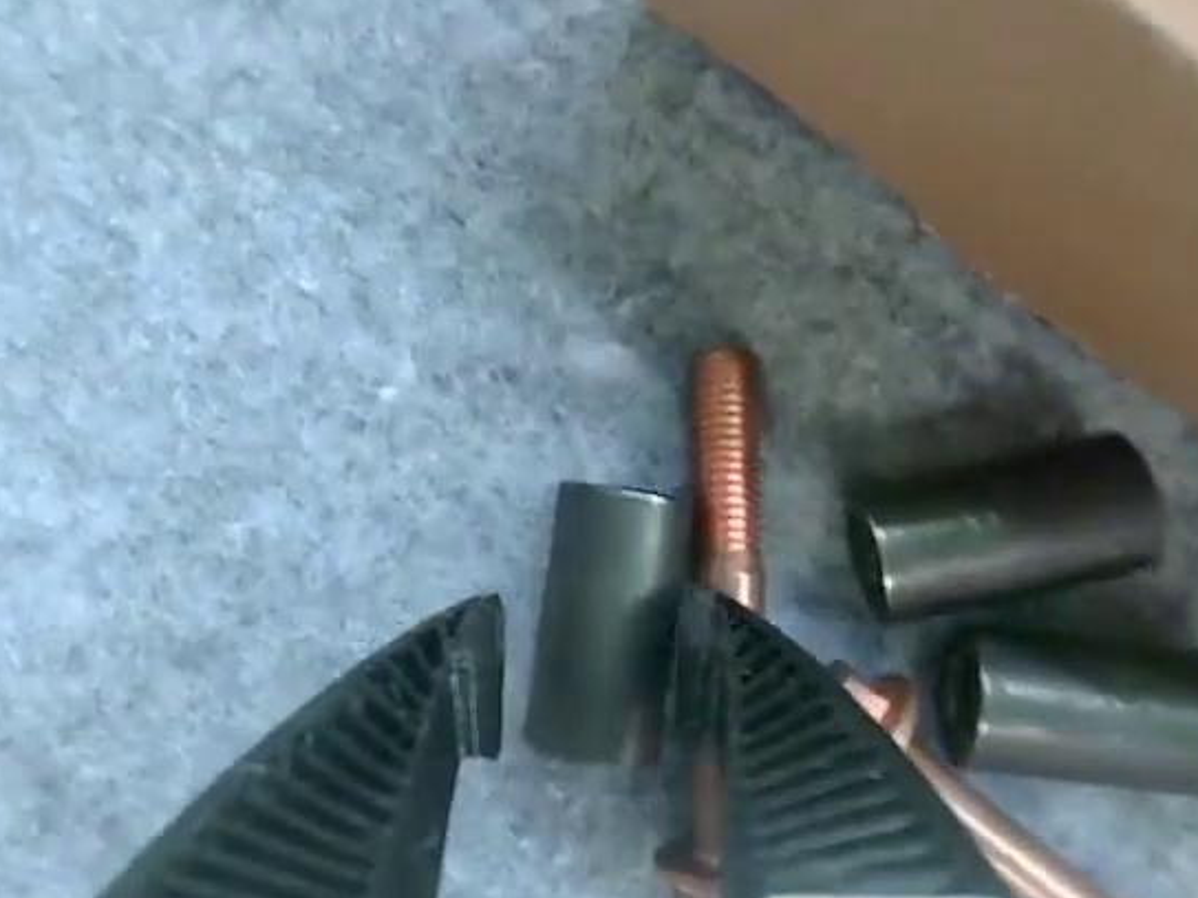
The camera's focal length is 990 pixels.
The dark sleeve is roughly 0.7 inches across.
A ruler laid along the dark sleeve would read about 1.4 inches.
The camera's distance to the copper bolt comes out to 5.3 inches.
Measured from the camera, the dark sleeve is 5.1 inches away.
